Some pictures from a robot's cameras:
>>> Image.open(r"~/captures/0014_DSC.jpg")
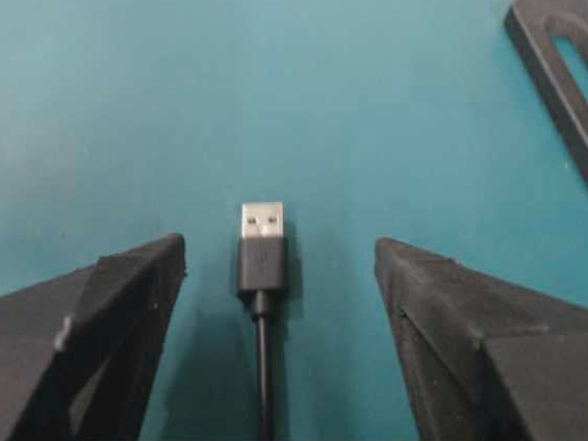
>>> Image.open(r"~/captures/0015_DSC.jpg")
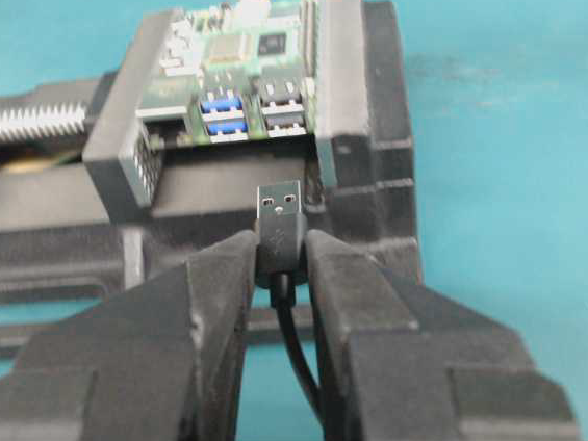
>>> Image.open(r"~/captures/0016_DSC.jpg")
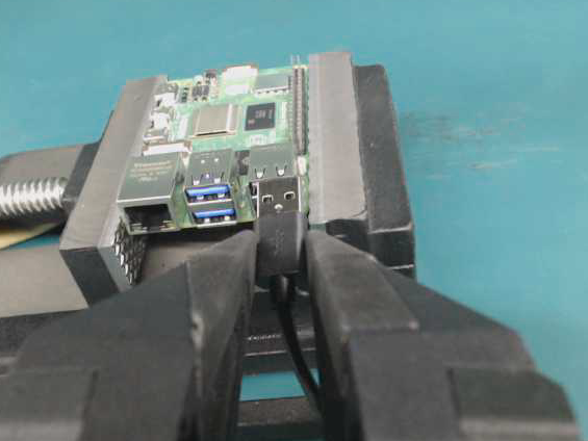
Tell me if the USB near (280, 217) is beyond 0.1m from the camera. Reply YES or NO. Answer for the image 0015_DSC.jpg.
YES
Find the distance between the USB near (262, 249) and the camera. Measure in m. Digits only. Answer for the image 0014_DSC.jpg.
0.181
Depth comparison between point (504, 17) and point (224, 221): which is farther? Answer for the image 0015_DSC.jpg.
point (504, 17)
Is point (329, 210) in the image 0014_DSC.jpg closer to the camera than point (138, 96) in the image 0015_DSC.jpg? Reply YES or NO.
YES
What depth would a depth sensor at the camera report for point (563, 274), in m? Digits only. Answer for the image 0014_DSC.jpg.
0.201
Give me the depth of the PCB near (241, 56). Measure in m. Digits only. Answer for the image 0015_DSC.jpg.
0.250
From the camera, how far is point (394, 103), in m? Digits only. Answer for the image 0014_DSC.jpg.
0.234
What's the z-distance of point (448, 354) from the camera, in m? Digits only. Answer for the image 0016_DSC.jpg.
0.081
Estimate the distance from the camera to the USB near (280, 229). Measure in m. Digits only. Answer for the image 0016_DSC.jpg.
0.165
